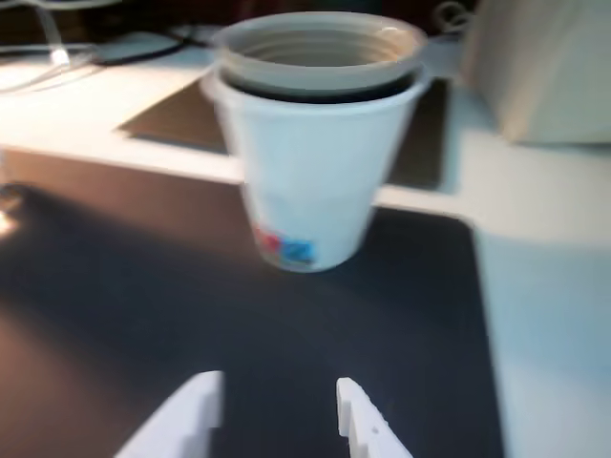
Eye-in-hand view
Question: 10 cm — is the point at (549, 131) closer than that to the camera? (Y/N)
Answer: N

Question: The point at (549, 131) is how far from the point at (589, 135), in cm? Reply in plain English.
Answer: distance from the point at (589, 135) to the point at (549, 131) is roughly 2.7 cm

Question: I'm trying to figure out if the point at (489, 67) or the point at (559, 86) is closer to the camera. Which? Reply in plain English.
Answer: Weighing the point at (489, 67) against the point at (559, 86) for camera distance, the nearer is the point at (559, 86).

